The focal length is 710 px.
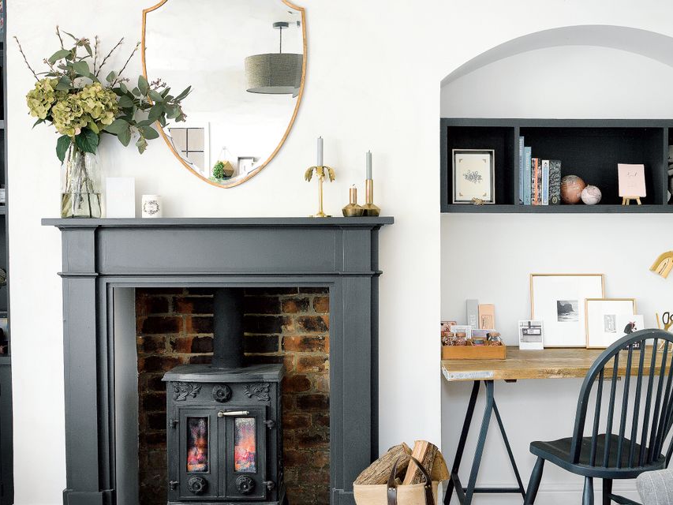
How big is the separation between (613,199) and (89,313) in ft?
7.99

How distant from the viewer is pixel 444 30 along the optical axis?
9.85 feet

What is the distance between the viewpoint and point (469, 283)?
11.1ft

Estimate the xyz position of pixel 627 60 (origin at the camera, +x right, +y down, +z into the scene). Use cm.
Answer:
(140, -93, 329)

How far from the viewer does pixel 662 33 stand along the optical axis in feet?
9.68

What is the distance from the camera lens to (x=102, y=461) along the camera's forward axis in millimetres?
3031

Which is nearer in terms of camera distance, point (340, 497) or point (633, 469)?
point (633, 469)

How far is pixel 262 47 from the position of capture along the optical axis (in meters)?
3.03

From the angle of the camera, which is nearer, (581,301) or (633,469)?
(633,469)

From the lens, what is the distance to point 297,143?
3.03 meters

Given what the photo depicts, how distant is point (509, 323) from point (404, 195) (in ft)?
2.93

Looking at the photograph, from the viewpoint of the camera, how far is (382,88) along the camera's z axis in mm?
3006

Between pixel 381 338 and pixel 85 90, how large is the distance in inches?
61.3

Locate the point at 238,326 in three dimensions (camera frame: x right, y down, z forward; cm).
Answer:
(-42, 32, 313)

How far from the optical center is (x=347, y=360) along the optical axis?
2.91 meters

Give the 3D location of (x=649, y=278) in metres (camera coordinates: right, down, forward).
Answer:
(1.53, 0.13, 3.33)

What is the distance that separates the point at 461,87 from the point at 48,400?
2.32m

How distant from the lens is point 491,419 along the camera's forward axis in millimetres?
3358

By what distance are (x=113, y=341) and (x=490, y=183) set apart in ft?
5.85

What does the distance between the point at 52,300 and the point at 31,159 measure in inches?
23.7
